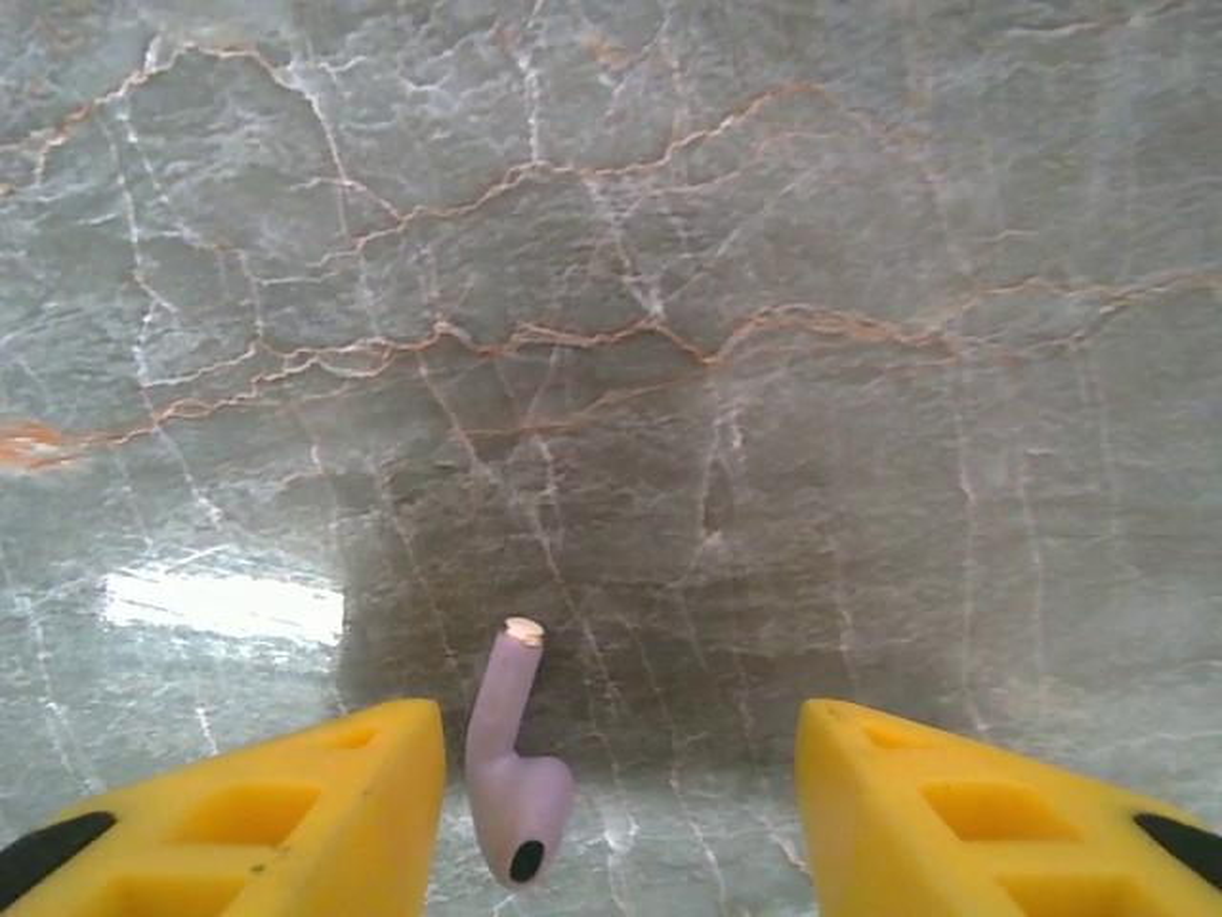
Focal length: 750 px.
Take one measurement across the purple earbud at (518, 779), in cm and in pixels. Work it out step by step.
Physical size ≈ 2.7 cm
Edges: (492, 650), (538, 873)
Size in the image = √((538 − 492)² + (873 − 650)²) = 228 px
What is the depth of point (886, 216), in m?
0.09
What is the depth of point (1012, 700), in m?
0.10
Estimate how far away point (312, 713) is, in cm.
10.1
